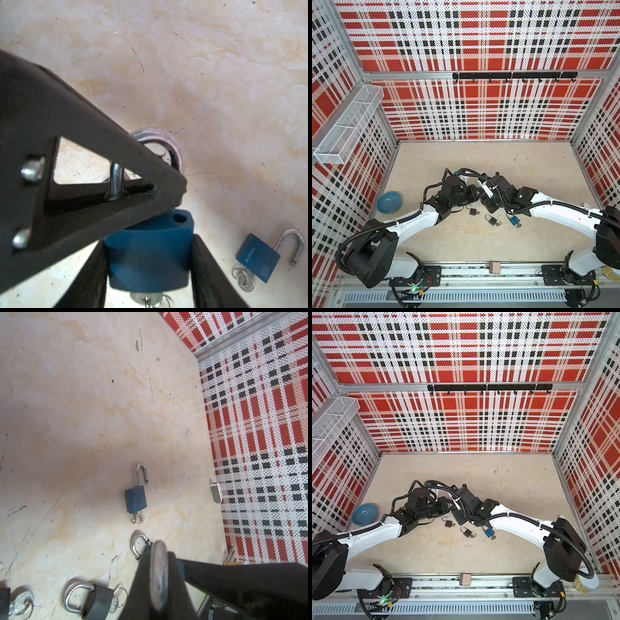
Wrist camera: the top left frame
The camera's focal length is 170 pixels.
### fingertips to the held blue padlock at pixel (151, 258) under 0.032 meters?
Yes.

